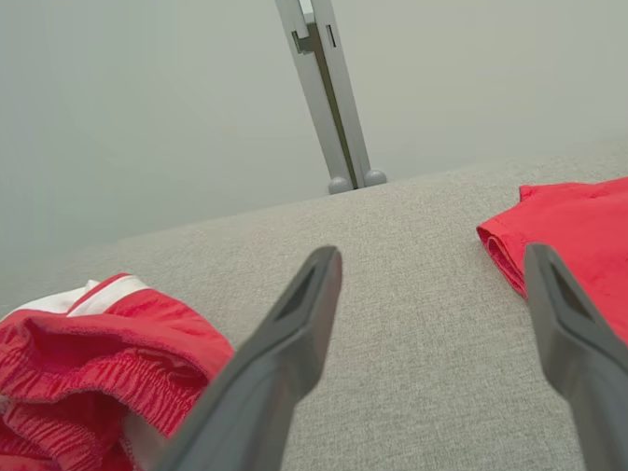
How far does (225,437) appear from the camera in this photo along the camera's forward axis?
2.72 inches

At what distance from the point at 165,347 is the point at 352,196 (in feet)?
0.95

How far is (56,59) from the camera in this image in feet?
2.78

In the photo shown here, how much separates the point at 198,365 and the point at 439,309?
145 mm

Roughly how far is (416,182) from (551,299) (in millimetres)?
410

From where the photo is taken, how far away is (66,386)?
22.7 cm

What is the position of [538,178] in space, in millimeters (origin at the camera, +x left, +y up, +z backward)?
(-213, 54, -408)

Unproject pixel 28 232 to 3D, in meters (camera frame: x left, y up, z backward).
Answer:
(0.544, 0.007, -1.026)

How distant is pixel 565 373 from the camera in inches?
3.00

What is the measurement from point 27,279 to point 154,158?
1.414 ft

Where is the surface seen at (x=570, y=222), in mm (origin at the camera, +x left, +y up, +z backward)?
(-174, 8, -287)

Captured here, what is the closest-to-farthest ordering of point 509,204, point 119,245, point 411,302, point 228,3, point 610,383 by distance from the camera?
point 610,383
point 411,302
point 509,204
point 119,245
point 228,3

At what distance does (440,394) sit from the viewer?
239 millimetres

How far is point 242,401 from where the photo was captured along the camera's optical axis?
0.07 metres

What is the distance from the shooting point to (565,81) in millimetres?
736

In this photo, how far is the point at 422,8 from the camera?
72.3 cm

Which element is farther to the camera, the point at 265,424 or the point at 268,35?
the point at 268,35

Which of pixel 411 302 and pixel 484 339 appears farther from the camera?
pixel 411 302

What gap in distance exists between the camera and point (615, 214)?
0.28 meters

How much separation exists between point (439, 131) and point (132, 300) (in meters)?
0.64

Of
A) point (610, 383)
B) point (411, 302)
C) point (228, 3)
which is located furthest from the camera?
point (228, 3)

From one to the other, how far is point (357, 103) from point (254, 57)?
7.37 inches

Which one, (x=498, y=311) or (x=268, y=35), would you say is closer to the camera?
(x=498, y=311)
